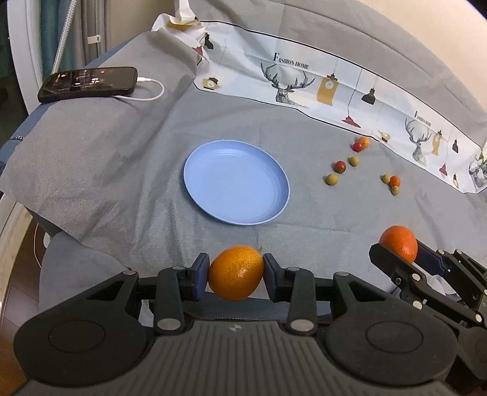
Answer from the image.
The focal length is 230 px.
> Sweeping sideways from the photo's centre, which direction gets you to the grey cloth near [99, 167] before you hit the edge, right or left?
left
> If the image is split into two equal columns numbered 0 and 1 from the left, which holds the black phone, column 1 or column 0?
column 0
